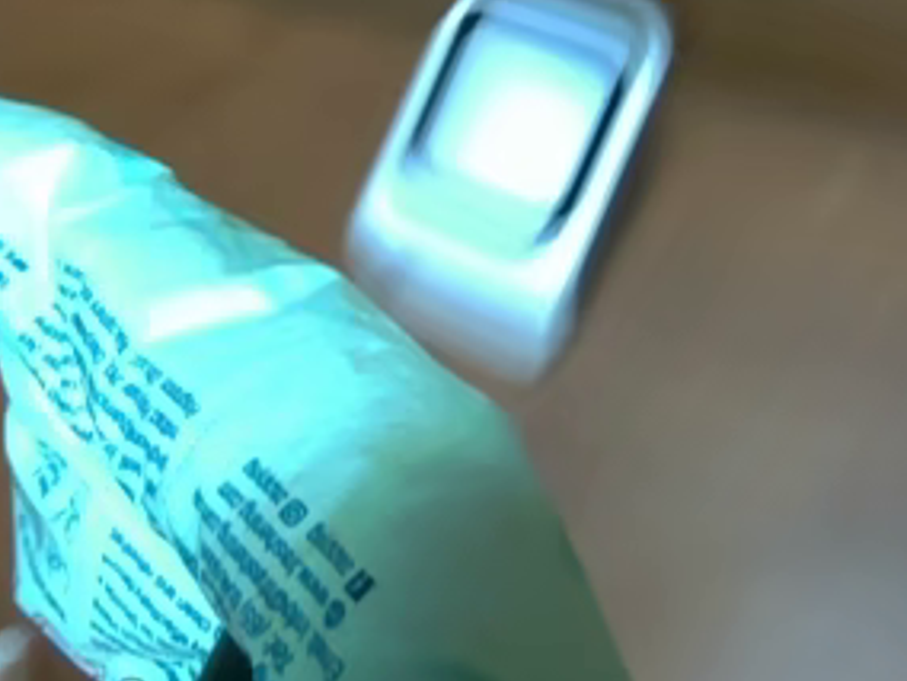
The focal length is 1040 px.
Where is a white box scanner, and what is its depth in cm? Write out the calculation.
Location: (544, 65)
Opposite edges: (397, 117), (612, 197)
Span in the image = √((612 - 397)² + (197 - 117)²) = 229 px
Real span ≈ 9.0 cm
Distance from the camera = focal length × real span / span in the image = 1040 × 9.0 / 229 = 40.9 cm
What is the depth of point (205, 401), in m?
0.09
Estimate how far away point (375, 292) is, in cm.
46.0
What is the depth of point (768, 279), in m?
0.42
